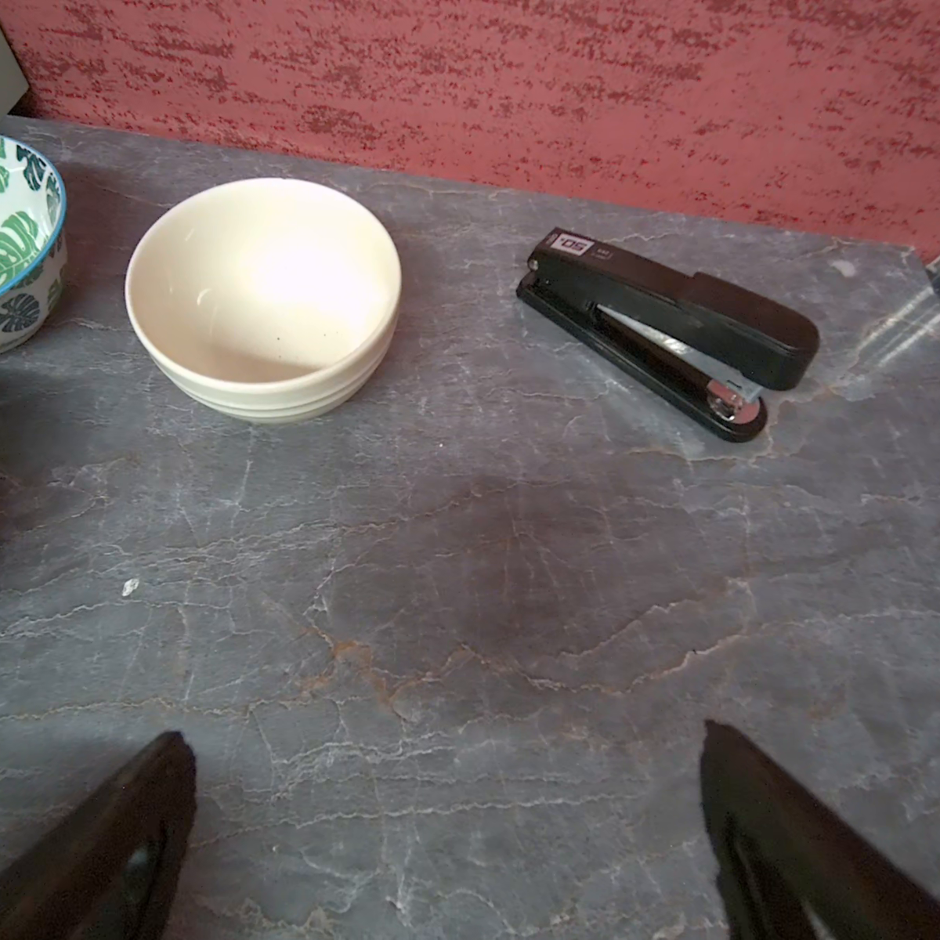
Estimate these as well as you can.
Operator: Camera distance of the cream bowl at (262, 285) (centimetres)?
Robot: Around 27.2 cm.
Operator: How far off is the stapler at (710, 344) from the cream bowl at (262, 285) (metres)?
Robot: Around 0.226 m.
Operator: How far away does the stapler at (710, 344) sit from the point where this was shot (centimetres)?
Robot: Around 25.7 cm.
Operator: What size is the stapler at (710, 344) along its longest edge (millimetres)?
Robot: Around 138 mm.
